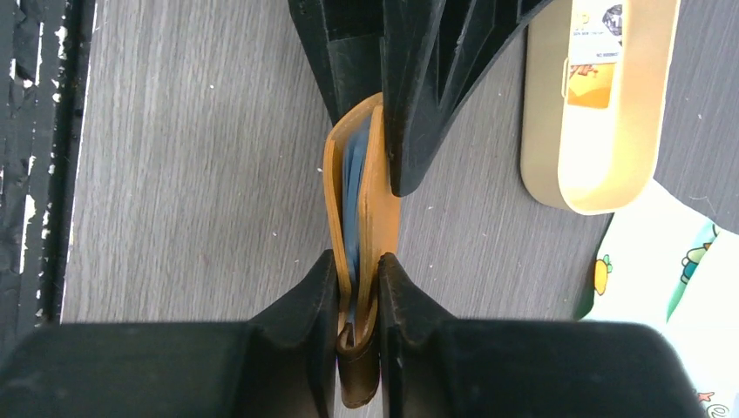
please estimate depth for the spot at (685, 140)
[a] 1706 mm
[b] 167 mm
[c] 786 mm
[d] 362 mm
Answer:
d
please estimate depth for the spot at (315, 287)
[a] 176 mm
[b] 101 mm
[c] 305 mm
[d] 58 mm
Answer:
b
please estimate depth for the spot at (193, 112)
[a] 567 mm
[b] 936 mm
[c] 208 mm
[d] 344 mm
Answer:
c
